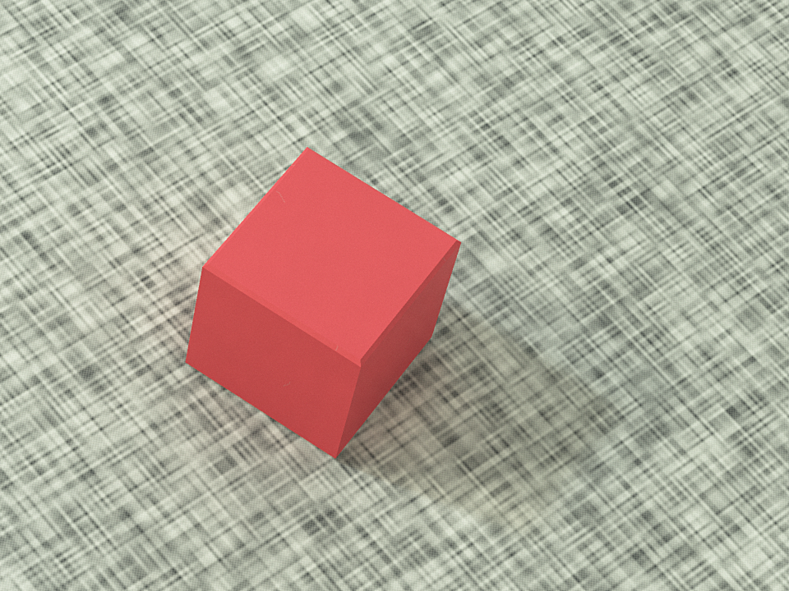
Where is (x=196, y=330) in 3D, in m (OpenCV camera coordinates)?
(-0.062, 0.011, 0.884)

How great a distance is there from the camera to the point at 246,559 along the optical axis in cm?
86.8

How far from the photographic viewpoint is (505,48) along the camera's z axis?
3.267 feet

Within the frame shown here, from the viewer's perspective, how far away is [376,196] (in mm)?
879

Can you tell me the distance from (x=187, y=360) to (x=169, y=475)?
0.135ft

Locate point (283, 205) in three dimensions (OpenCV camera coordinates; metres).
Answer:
(-0.035, -0.028, 0.872)

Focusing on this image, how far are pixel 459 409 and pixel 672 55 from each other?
17.5 cm

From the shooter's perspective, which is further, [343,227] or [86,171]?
[86,171]

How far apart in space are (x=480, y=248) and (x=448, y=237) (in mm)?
73

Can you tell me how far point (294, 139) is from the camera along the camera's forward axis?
0.960 meters

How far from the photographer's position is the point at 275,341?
86.3cm

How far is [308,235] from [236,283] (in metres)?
0.030

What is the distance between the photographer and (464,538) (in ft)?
2.901

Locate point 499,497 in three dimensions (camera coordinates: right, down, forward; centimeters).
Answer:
(3.3, 6.5, 89.4)

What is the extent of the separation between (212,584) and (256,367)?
0.229 feet

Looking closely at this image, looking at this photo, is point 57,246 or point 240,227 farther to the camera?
point 57,246

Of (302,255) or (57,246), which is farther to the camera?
(57,246)

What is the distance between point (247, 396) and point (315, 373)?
0.040 m

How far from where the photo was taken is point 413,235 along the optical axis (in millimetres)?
873

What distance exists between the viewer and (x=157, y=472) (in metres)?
0.880

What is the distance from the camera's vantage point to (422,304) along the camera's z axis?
87.6 centimetres
